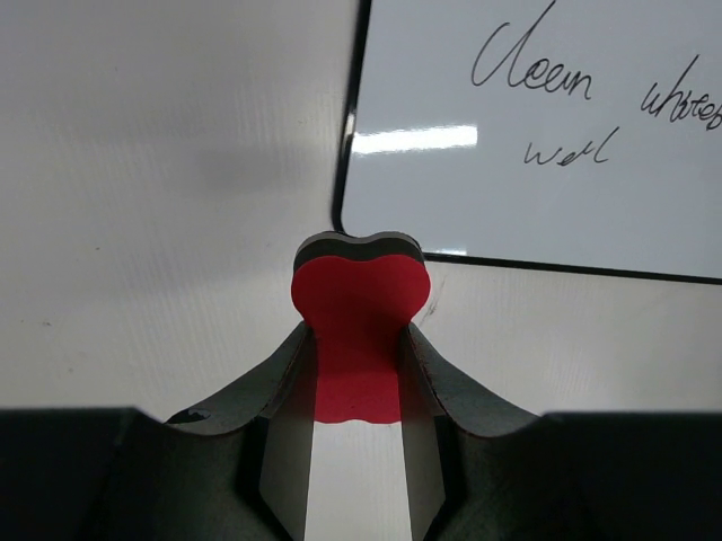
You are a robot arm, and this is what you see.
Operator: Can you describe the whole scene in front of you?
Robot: My two dark fingers are gripping a red, wavy-edged eraser with a dark layer at its far end. Beyond it, at the upper right, is part of a black-edged whiteboard with handwriting and a bright light reflection. The board rests against a plain, pale surface with a few small marks.
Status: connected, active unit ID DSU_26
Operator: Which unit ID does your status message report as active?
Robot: The active unit ID is DSU_26.
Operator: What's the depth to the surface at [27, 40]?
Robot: About 20.9 centimeters.
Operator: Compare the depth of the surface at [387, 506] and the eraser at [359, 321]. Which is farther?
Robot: The surface at [387, 506].
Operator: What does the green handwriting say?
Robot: The handwriting is black, not green.
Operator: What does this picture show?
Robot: A black gripper is holding a red and dark eraser near the corner of a whiteboard with handwriting on it.
